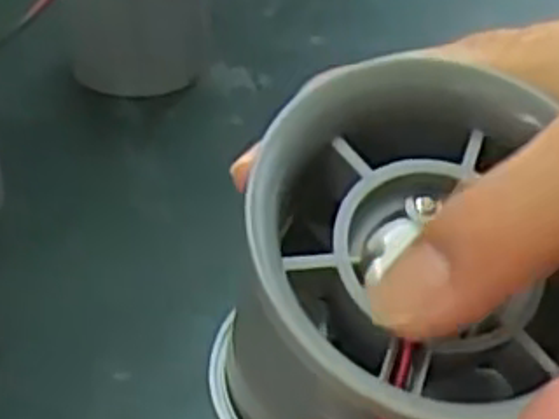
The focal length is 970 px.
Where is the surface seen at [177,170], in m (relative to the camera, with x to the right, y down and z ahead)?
(-0.032, -0.012, 0.310)

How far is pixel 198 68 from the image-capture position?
355mm

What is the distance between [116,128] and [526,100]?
8.32 inches

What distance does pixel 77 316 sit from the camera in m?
0.258

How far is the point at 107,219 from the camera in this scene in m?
0.291

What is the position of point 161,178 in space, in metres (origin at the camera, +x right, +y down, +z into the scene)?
(-0.037, -0.009, 0.307)

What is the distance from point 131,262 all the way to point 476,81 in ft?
0.507

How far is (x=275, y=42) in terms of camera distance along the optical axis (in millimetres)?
387

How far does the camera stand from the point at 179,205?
11.57 inches

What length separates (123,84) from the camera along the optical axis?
34.5 centimetres

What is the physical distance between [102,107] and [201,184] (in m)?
0.061

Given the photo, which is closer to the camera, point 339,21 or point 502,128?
point 502,128

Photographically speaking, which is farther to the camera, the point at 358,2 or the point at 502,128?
the point at 358,2

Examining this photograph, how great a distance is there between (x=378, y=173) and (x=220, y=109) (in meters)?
0.209

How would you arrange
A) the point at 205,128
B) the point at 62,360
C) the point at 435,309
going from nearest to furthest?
the point at 435,309 < the point at 62,360 < the point at 205,128

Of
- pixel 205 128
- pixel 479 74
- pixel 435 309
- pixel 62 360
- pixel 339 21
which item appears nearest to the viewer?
pixel 435 309

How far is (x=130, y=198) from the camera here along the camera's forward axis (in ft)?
0.981

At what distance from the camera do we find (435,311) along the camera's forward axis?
12.1 centimetres

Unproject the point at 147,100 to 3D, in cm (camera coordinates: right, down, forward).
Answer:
(-4.6, -3.8, 34.7)

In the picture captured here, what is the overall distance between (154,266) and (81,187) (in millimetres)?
43

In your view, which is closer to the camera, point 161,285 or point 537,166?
point 537,166

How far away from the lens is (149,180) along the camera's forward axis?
1.007 ft

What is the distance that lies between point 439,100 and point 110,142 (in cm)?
19.7
